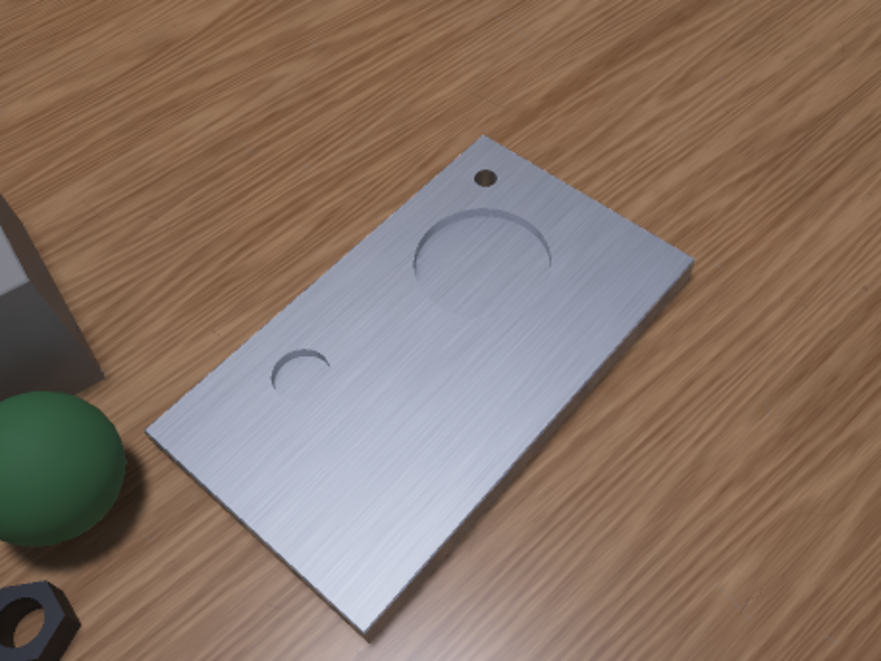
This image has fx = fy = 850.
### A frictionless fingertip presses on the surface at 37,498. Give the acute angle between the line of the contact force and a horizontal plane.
38°

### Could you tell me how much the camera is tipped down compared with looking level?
57°

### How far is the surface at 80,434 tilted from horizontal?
49°

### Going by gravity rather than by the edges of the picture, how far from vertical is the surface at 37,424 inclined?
68°

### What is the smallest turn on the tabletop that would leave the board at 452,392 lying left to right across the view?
48°

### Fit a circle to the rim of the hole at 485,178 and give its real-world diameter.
0.8 cm

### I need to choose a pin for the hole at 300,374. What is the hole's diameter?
1.7 cm

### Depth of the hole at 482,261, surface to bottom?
0.4 cm

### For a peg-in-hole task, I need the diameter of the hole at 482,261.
4.3 cm

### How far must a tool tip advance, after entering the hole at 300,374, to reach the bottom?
0.4 cm

